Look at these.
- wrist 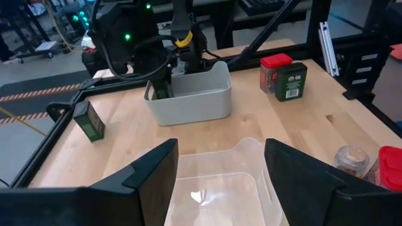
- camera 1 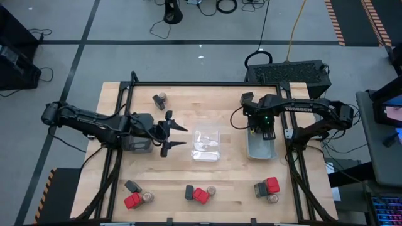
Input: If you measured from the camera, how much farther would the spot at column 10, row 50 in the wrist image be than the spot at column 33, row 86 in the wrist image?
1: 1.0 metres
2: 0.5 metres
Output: 1: 1.0 metres
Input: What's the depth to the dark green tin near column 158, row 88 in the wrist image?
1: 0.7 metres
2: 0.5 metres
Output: 2: 0.5 metres
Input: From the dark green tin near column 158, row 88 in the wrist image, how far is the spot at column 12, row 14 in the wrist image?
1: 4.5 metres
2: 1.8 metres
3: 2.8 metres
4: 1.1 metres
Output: 1: 4.5 metres
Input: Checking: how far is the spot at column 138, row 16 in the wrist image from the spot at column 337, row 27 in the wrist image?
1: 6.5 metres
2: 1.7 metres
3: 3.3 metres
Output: 3: 3.3 metres
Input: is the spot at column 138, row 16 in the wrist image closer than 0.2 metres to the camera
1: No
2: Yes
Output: 1: No
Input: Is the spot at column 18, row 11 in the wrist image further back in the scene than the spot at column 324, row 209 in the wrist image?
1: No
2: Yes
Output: 2: Yes
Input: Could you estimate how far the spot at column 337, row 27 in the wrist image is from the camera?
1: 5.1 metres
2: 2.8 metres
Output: 2: 2.8 metres
